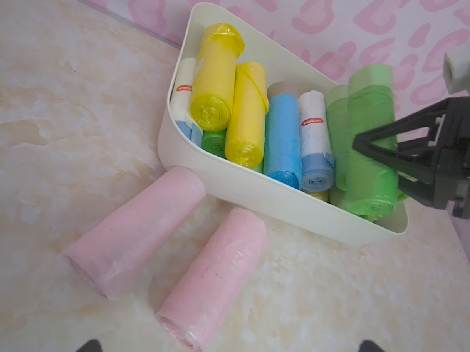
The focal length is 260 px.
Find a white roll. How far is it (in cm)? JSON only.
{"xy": [318, 162], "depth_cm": 31.2}
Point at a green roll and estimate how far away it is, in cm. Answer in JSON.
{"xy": [370, 178], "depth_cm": 23.8}
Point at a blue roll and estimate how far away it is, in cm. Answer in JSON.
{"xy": [282, 162], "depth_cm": 28.3}
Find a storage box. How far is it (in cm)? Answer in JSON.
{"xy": [234, 183], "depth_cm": 27.6}
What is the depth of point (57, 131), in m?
0.26
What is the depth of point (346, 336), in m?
0.33
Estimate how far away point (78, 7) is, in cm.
34.3
